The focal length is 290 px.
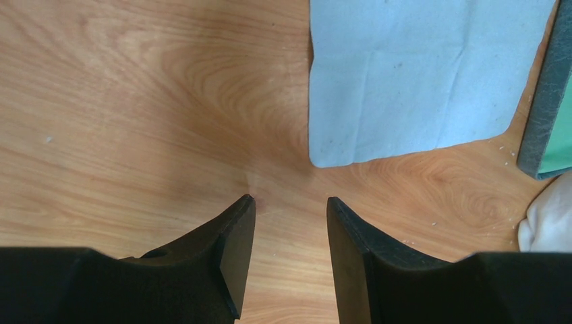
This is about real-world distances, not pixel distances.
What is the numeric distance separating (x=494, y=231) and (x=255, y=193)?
21.7 centimetres

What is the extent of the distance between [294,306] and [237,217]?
0.142 metres

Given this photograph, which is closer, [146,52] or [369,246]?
[369,246]

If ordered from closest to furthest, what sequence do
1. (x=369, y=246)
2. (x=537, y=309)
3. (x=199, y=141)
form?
(x=537, y=309) → (x=369, y=246) → (x=199, y=141)

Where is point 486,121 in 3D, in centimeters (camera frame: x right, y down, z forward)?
(12.4, -2.8, 18.3)

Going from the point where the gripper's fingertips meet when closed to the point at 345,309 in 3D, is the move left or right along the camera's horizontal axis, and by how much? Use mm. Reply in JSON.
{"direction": "right", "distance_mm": 19}

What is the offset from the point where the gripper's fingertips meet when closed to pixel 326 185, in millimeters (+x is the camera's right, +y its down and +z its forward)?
(22, -7, 22)

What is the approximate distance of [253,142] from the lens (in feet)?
0.475

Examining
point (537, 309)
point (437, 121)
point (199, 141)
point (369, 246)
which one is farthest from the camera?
point (437, 121)

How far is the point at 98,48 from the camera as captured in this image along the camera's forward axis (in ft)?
0.355

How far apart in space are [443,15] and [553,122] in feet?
0.348

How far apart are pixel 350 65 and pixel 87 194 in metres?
0.138

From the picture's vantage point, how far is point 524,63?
0.554 feet

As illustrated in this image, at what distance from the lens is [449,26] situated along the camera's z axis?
144 millimetres

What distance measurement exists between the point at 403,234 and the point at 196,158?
157 millimetres

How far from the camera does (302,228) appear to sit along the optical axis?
182mm

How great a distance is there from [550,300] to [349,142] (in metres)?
0.133

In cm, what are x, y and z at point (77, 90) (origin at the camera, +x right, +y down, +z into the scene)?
(-8.4, -2.9, 11.2)

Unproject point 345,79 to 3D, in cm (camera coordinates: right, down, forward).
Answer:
(2.6, -4.2, 14.2)

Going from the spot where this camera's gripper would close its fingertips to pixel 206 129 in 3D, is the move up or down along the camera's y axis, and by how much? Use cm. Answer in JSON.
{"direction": "up", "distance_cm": 3.5}

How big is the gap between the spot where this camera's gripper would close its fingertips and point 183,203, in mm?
55

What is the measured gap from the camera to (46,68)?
10.7 centimetres

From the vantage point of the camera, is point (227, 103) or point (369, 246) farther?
point (227, 103)

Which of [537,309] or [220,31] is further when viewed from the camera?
[220,31]

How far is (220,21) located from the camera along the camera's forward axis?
0.116 m

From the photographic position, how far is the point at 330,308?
0.233 metres

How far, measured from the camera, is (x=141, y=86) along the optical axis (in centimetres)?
11.9
